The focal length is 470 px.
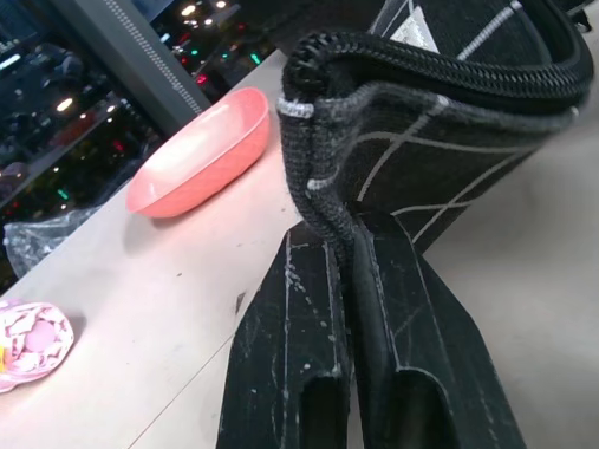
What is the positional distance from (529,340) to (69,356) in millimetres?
299

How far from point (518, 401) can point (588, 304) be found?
35 millimetres

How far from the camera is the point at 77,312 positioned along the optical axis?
376mm

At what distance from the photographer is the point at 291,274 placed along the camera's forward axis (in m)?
0.072

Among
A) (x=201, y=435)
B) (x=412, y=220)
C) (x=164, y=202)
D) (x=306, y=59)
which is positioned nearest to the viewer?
(x=306, y=59)

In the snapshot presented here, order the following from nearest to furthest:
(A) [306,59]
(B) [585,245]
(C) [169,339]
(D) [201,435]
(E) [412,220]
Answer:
(A) [306,59], (E) [412,220], (B) [585,245], (D) [201,435], (C) [169,339]

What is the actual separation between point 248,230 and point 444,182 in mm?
219

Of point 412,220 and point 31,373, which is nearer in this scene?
point 412,220

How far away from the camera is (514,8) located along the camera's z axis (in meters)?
0.108

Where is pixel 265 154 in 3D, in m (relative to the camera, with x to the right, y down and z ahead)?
(-0.028, -0.060, 0.393)

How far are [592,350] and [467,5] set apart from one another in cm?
9.6

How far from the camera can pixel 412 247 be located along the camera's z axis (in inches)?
2.97

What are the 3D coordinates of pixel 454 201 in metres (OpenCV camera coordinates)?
(0.036, -0.005, 0.109)

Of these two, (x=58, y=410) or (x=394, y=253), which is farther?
(x=58, y=410)

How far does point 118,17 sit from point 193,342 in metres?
0.586

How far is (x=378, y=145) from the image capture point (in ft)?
0.253

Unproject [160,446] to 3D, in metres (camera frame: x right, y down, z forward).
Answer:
(-0.059, 0.094, 0.201)

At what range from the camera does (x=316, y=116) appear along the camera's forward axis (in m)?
0.065

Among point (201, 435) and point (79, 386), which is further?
point (79, 386)

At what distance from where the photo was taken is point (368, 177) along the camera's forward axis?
0.084m

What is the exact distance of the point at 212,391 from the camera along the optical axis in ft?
0.683

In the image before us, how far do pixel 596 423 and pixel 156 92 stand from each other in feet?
2.570

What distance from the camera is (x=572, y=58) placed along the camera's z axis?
0.289 feet
